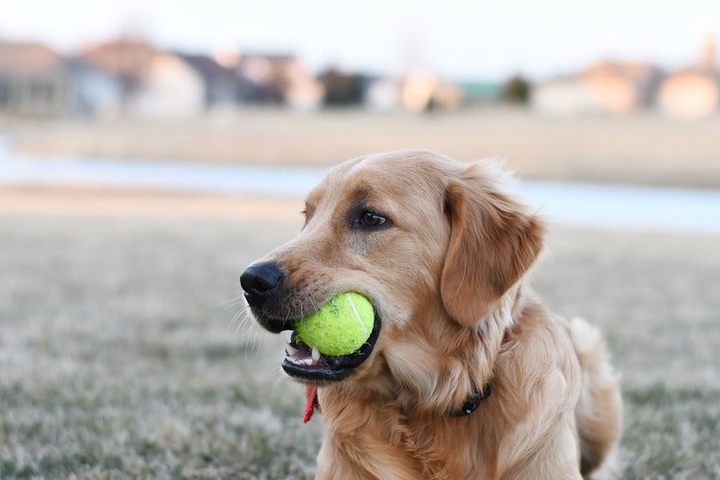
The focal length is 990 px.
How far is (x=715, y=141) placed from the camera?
3291cm

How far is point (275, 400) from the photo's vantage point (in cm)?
480

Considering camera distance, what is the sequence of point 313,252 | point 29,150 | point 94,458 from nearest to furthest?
point 313,252 → point 94,458 → point 29,150

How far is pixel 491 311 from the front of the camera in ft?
9.35

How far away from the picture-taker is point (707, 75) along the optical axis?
72.8 metres

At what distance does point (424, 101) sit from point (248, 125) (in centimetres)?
1734

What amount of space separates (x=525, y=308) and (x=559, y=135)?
111 ft

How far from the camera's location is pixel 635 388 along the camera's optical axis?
16.4ft

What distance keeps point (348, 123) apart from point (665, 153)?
56.5 feet

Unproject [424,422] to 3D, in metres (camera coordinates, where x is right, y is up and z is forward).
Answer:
(0.19, -0.53, 2.88)

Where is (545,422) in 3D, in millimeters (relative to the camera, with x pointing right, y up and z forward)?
(544, -536, 2868)

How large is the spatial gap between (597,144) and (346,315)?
3184cm

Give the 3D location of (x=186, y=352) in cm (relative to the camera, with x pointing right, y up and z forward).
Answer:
(-101, -66, 579)

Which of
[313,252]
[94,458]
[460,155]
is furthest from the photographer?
[460,155]

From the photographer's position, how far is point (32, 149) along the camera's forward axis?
3669 centimetres

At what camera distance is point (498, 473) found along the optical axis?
2.79m

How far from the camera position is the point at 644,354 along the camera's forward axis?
5732 millimetres

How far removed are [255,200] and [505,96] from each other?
4212cm

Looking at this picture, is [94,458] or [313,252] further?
[94,458]

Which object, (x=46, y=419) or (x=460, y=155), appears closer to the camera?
(x=46, y=419)

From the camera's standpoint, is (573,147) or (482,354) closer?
(482,354)

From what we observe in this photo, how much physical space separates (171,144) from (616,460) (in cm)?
3384

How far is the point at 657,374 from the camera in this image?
523 cm
